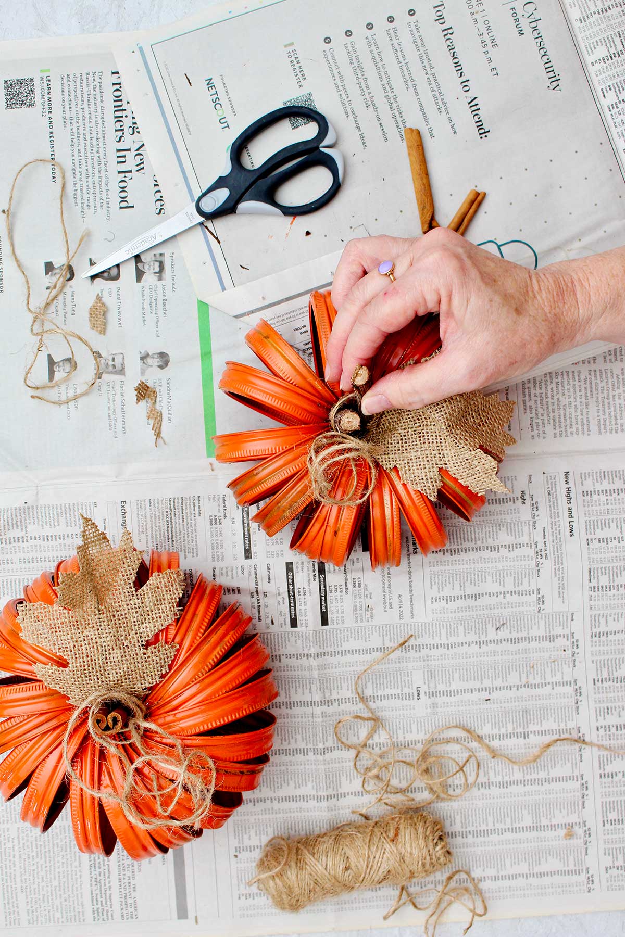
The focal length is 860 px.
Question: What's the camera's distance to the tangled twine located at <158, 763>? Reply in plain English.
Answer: Roughly 490 millimetres.

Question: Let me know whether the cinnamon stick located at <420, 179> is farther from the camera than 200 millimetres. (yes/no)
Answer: Yes.

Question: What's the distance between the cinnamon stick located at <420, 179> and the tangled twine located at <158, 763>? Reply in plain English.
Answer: That's roughly 408 millimetres.

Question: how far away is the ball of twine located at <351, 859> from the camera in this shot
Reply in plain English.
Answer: Approximately 562 millimetres.

